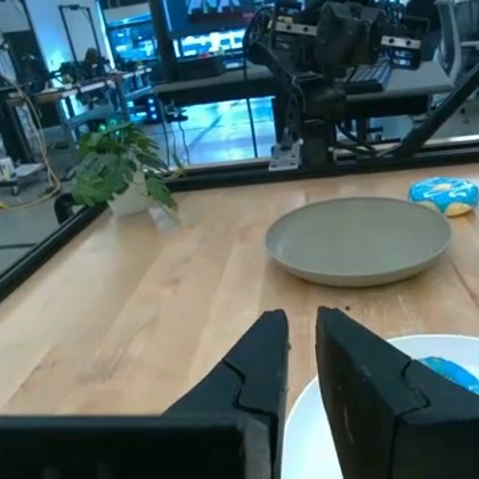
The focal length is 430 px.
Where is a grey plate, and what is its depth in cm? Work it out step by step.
Position in the image: (349, 241)
Edge pixels: (266, 246), (450, 238)
Span in pixels = sqrt((450 - 266)**2 + (246 - 238)**2) = 184 px
Real span ~ 18.8 cm
Distance = focal length * real span / span in pixels = 430 * 18.8 / 184 = 43.9 cm
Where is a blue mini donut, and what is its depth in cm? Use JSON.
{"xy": [449, 194], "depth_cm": 52.5}
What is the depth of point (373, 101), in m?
1.121
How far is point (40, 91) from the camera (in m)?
3.580
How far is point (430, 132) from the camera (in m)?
0.711
